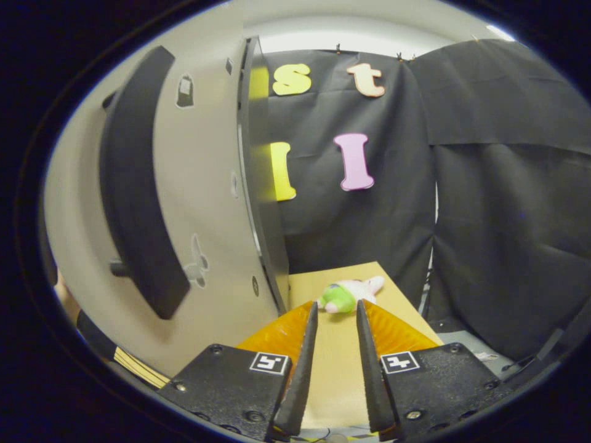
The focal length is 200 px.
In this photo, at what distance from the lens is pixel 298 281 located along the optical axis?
725 millimetres

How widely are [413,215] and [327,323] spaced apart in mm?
711

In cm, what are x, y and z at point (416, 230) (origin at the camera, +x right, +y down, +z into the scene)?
(60.1, 4.9, 85.2)

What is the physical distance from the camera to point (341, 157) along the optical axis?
842 millimetres

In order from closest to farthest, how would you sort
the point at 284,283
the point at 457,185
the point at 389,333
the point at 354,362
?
the point at 389,333 → the point at 354,362 → the point at 284,283 → the point at 457,185

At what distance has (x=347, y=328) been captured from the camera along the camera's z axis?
44.7cm

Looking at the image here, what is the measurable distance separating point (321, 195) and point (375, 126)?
0.474 metres

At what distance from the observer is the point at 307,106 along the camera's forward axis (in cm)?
82.8

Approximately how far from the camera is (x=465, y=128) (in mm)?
526

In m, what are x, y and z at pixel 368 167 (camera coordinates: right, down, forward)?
(0.329, -0.288, 0.837)

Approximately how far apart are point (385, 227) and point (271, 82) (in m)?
1.080

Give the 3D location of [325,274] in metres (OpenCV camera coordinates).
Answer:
(0.115, 0.234, 0.741)

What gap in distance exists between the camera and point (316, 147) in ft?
2.793

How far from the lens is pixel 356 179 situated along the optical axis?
84.5cm

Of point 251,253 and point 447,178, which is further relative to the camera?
point 447,178

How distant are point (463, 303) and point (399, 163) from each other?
909 millimetres

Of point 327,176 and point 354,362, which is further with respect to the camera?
point 327,176

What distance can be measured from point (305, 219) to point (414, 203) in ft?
1.783

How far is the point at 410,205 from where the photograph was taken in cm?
83.5

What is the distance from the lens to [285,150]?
2.824 ft

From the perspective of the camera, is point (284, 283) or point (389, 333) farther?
point (284, 283)

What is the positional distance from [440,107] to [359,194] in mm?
692

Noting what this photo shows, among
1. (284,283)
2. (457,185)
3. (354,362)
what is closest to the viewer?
(354,362)
